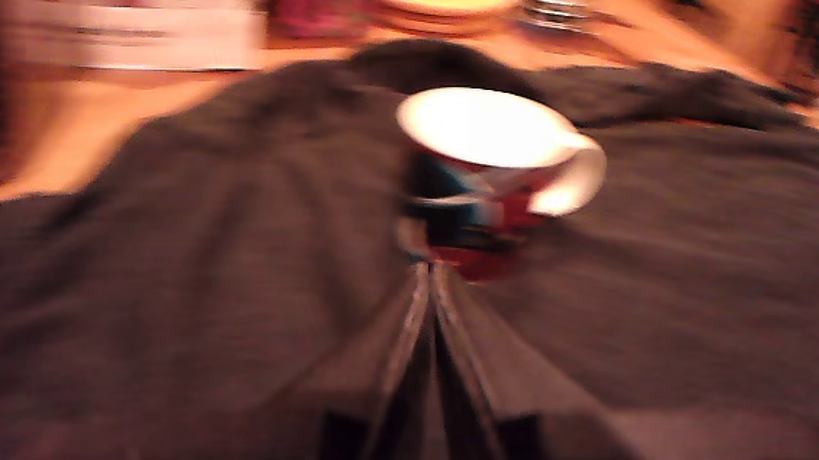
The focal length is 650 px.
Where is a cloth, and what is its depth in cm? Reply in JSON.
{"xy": [147, 308], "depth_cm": 29.4}
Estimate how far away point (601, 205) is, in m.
0.411
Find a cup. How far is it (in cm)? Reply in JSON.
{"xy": [503, 163], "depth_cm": 32.0}
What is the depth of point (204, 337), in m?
0.287
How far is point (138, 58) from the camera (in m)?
0.550
